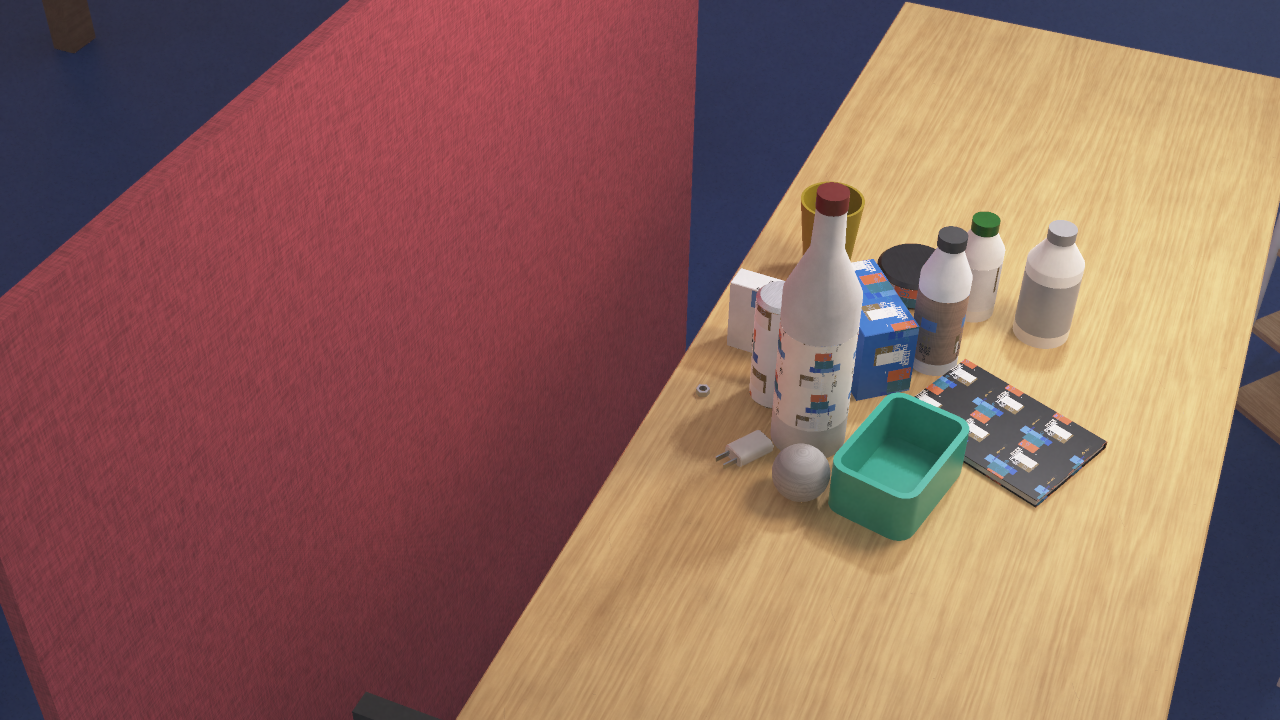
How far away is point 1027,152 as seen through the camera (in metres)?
2.044

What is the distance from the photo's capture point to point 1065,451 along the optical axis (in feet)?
5.304

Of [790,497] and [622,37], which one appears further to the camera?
[622,37]

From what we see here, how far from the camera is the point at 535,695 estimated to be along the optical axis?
1.394 meters

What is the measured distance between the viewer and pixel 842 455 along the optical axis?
154.0 cm

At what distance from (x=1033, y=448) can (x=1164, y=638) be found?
9.74 inches

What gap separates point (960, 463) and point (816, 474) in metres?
0.155

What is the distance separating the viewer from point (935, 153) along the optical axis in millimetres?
2041

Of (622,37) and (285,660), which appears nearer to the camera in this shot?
(285,660)

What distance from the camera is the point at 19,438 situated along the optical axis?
1.248 metres

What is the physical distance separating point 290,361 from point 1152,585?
859mm

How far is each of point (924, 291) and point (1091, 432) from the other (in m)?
0.221

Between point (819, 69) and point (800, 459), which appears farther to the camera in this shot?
point (819, 69)

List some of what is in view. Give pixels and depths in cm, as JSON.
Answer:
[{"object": "bottle", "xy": [818, 334], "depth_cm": 151.0}, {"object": "book", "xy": [1013, 433], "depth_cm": 163.6}]

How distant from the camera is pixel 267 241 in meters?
1.509

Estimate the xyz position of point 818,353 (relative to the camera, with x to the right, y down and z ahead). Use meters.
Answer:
(0.169, -0.006, 1.525)

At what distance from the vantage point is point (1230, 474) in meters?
2.860

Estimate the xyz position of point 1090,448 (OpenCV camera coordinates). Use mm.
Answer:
(454, 89, 1620)
